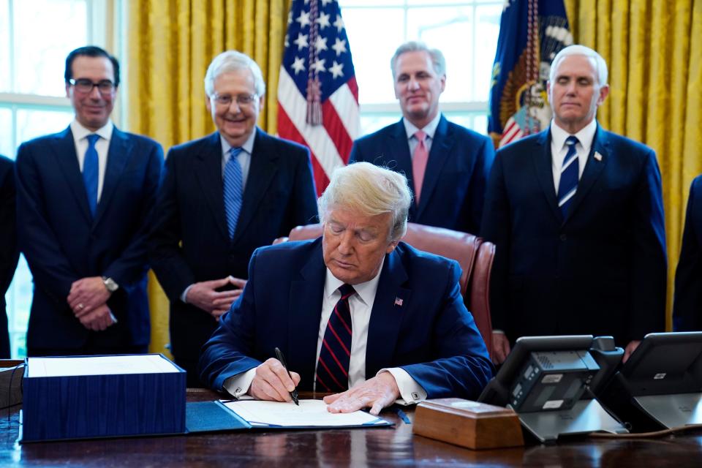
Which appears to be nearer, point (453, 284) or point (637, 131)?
point (453, 284)

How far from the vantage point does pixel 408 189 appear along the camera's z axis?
8.75 ft

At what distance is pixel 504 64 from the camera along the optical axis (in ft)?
16.7

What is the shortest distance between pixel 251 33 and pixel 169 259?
6.69ft

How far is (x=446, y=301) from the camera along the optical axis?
8.93 feet

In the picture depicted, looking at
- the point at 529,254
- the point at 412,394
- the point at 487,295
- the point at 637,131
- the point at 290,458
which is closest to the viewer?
the point at 290,458

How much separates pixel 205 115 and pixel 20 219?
5.56 ft

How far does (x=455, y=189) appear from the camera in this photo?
157 inches

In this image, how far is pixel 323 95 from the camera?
5.29 metres

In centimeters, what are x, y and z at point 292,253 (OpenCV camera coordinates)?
(-19, 6, 280)

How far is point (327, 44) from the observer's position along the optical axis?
5.32 m

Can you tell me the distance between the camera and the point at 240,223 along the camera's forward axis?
3887 mm

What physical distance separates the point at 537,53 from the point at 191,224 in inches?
95.2

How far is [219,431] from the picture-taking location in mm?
1935

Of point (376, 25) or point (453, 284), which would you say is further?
point (376, 25)

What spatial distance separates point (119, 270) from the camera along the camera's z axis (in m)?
3.94

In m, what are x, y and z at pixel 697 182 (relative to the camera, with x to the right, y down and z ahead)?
(1.65, -0.25, 4.03)

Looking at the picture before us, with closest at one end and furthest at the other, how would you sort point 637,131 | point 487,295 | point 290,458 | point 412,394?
point 290,458 < point 412,394 < point 487,295 < point 637,131

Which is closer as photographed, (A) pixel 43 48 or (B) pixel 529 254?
(B) pixel 529 254

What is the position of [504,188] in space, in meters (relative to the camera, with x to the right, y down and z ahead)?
(0.70, -0.21, 3.86)

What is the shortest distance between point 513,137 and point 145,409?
11.7ft

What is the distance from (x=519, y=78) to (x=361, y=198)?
287cm

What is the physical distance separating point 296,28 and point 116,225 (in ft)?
6.36
